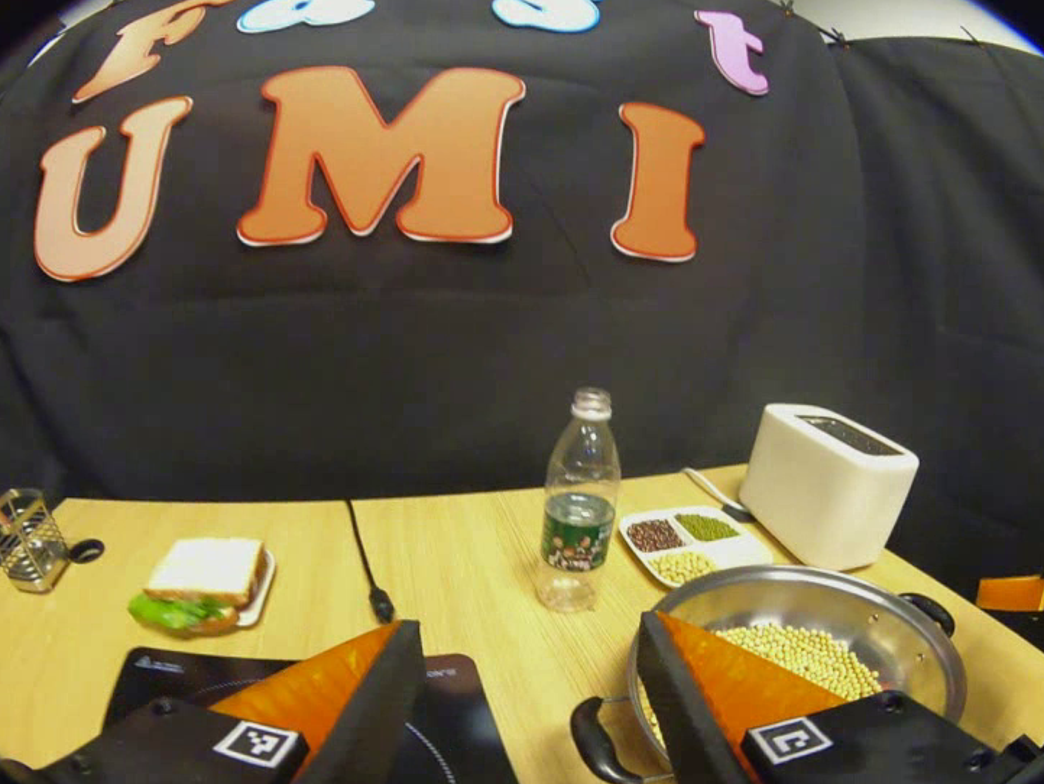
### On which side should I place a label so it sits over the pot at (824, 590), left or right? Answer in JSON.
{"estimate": "right"}

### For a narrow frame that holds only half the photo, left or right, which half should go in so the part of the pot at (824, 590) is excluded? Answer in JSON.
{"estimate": "left"}

